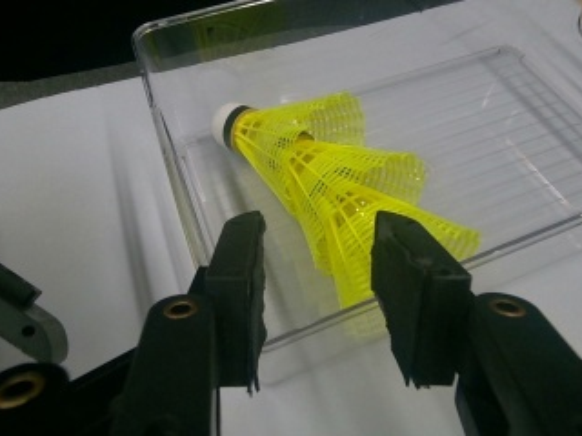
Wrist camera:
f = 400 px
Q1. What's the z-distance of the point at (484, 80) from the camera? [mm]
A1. 276 mm

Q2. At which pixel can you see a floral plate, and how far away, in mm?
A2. floral plate not visible

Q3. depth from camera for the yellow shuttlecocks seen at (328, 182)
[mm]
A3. 166 mm

